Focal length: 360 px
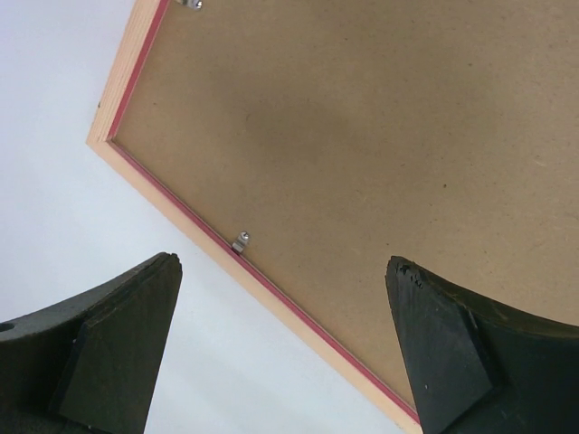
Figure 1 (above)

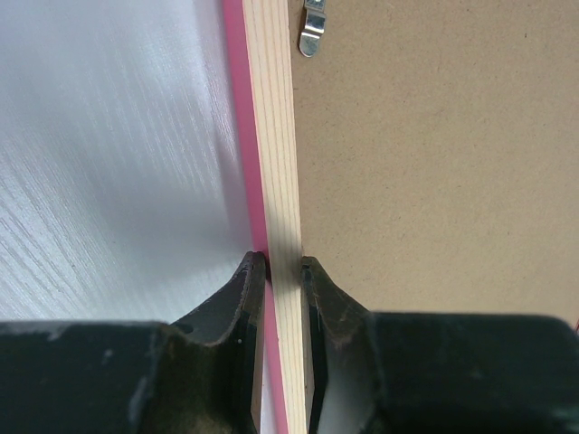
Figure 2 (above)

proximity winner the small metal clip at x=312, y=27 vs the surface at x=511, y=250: the small metal clip at x=312, y=27
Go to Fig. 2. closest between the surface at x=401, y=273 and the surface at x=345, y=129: the surface at x=345, y=129
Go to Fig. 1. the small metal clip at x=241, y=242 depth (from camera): 24.0 cm
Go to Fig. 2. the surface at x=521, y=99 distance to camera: 18.0 cm
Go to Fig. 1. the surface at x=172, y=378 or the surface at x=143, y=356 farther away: the surface at x=172, y=378
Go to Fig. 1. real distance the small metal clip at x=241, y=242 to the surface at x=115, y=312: 14.9 cm
